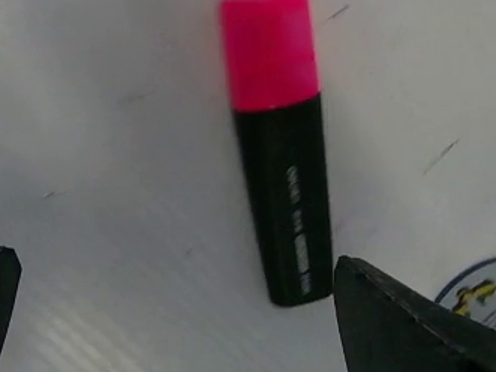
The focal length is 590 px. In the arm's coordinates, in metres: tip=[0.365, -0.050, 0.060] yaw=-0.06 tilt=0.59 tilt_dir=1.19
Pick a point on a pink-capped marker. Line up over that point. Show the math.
Pink-capped marker: at (265, 23)
Spot straight below the gripper: (147, 205)
Offset right in the picture ≈ 0.033 m
Offset up in the picture ≈ 0.058 m
Picture right, in the arm's axes = (cos(yaw), sin(yaw)) = (cos(-0.06), sin(-0.06)) = (0.998, -0.060)
Picture up, in the arm's axes = (-sin(yaw), cos(yaw)) = (0.060, 0.998)
Move = offset right × picture right + offset up × picture up = 0.033 × (0.998, -0.060) + 0.058 × (0.060, 0.998) = (0.036, 0.056) m
Goal = tip + move = (0.365, -0.050) + (0.036, 0.056) = (0.401, 0.006) m
Length of the move = √(0.036² + 0.056²) = 0.067 m
Already lined up (within 0.02 m)? 0.067 ≥ 0.02, so no
